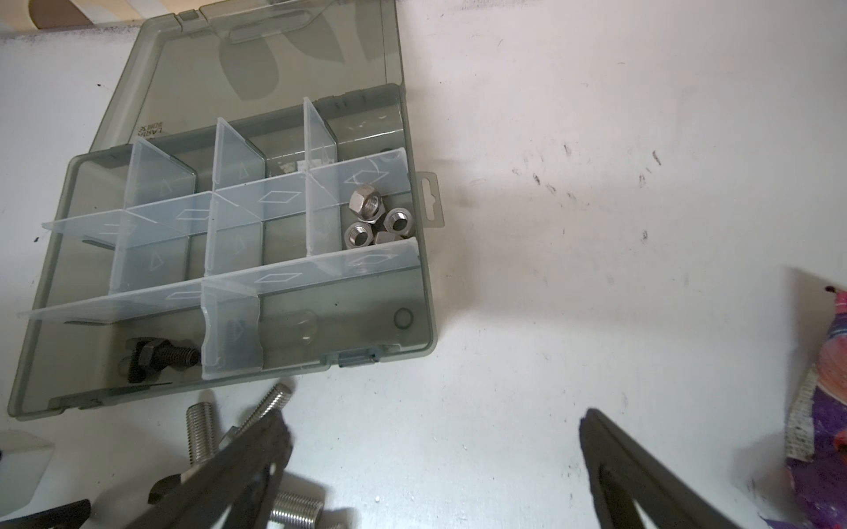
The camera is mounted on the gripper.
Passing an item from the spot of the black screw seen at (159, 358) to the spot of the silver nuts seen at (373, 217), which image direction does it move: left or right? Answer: Right.
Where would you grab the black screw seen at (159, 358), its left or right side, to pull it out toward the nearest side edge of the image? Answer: Left.
